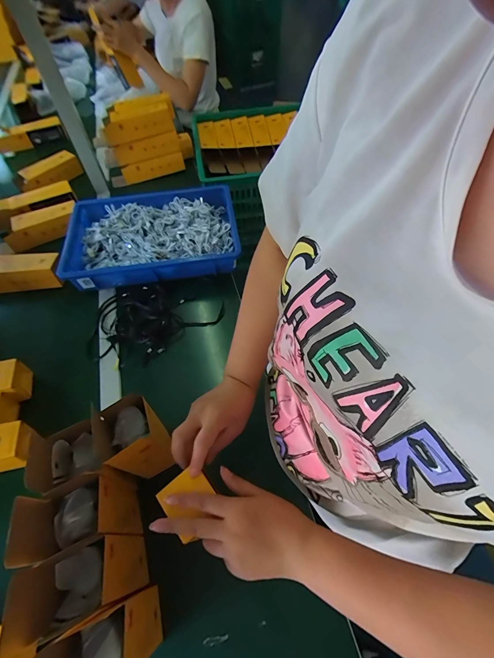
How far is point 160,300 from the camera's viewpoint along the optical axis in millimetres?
754

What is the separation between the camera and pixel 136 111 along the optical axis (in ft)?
3.01

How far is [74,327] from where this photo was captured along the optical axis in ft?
2.93

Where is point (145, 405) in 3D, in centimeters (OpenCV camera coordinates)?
(-14.9, 11.2, 45.3)

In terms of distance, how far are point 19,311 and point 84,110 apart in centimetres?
119.1

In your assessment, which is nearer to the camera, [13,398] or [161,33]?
[13,398]

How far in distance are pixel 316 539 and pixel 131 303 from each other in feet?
2.00

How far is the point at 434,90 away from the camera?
16.1 centimetres

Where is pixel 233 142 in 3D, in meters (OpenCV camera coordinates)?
(-0.049, -0.682, 1.131)

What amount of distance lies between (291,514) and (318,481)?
0.05 m

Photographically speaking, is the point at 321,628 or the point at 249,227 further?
the point at 249,227

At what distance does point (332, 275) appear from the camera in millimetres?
197

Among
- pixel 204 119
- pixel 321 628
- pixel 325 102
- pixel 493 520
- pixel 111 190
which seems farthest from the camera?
pixel 204 119

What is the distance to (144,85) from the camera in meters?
1.37

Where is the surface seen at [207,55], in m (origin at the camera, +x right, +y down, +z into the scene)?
(-0.160, -1.098, 1.238)

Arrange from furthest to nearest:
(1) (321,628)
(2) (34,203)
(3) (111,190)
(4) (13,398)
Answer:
1. (3) (111,190)
2. (2) (34,203)
3. (4) (13,398)
4. (1) (321,628)

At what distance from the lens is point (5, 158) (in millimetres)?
1191

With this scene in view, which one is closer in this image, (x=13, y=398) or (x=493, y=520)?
(x=493, y=520)

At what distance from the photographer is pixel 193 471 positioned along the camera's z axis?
37.6cm

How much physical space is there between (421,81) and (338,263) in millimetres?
102

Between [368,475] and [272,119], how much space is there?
4.442ft

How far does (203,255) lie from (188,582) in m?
0.64

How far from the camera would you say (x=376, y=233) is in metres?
0.18
